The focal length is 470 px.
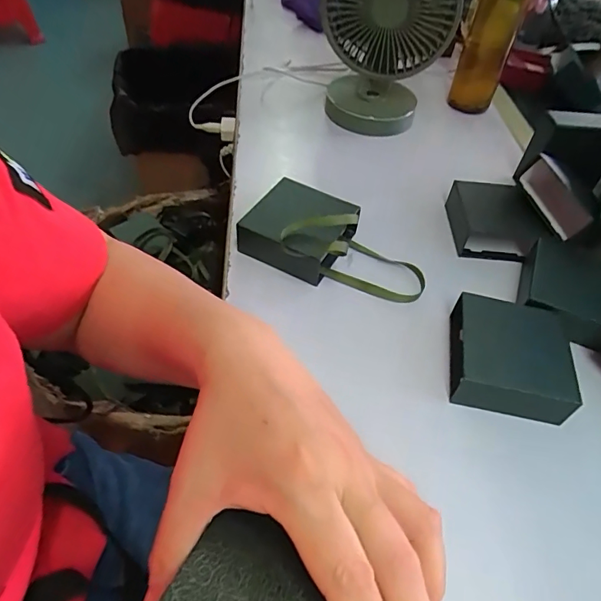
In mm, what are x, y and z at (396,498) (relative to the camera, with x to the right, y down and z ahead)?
(42, 86, 202)

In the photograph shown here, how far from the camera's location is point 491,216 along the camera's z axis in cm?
49.9

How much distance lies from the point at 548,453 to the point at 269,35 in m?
0.774

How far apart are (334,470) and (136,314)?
0.168m

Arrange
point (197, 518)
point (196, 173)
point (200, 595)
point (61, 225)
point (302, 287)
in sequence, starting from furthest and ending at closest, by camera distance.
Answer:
point (196, 173), point (302, 287), point (61, 225), point (197, 518), point (200, 595)

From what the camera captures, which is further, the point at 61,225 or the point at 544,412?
the point at 544,412

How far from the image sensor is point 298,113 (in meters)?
0.674

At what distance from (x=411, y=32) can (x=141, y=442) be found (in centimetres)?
62.6

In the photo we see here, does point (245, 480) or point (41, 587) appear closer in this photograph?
point (245, 480)

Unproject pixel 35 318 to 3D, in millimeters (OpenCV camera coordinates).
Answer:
(-160, 11, 291)

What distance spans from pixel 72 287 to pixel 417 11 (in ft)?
1.895

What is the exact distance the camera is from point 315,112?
25.45 inches

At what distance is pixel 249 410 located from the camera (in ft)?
0.701

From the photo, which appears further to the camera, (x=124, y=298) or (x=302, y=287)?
(x=302, y=287)

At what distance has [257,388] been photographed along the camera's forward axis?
0.725 ft

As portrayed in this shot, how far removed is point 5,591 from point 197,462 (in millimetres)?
124

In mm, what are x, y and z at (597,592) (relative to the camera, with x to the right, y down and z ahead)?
(199, 195, 304)

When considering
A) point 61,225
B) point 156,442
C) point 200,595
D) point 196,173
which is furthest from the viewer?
point 196,173

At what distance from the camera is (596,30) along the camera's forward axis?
2.814 feet

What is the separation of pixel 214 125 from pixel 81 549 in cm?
51.6

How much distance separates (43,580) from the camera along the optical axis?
322mm

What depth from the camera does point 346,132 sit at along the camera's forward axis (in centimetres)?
62.9

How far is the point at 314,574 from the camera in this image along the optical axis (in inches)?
6.79
